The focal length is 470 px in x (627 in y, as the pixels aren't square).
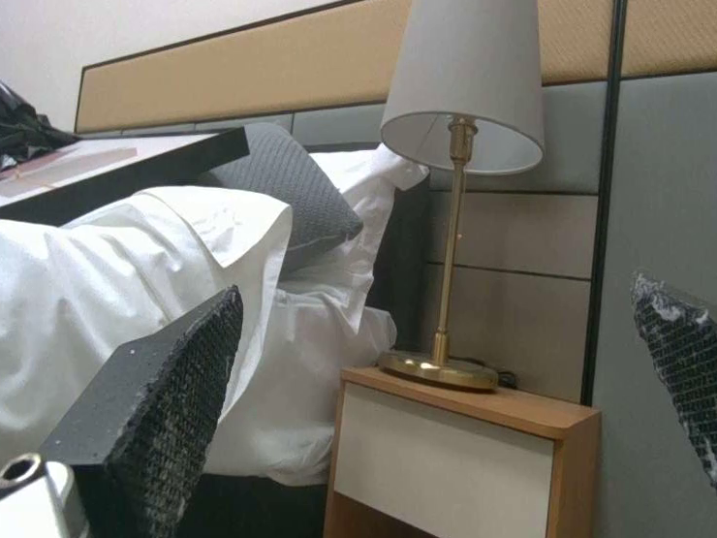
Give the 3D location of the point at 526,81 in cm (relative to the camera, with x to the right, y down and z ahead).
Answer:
(32.5, -27.1, 89.0)

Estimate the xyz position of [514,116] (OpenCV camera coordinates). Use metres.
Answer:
(0.294, -0.214, 0.866)

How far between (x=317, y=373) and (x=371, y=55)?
2.686 ft

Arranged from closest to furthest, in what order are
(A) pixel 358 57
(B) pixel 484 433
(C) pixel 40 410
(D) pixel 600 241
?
(C) pixel 40 410 → (B) pixel 484 433 → (D) pixel 600 241 → (A) pixel 358 57

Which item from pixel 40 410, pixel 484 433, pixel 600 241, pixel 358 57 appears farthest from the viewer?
pixel 358 57

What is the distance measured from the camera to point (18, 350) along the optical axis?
1.531 feet

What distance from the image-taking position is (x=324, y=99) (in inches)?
57.21

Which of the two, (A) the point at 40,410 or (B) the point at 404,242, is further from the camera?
(B) the point at 404,242

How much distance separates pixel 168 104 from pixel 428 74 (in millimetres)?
1209

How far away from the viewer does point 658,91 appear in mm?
887

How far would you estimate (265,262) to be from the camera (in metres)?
0.654

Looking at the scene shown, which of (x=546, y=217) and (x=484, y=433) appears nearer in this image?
(x=484, y=433)

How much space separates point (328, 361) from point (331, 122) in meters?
0.728

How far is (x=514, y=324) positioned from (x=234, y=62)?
1152 millimetres

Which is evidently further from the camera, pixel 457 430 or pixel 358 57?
pixel 358 57

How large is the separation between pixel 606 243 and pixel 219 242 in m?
0.757

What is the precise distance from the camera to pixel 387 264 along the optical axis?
3.528ft

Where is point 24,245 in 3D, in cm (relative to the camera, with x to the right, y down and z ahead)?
(-33.5, -1.7, 50.2)

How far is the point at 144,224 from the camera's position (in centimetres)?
58.8

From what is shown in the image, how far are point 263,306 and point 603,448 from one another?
72.1cm

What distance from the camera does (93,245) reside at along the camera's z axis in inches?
21.72

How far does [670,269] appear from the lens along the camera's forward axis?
2.799 feet

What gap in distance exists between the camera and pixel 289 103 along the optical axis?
151.6 cm
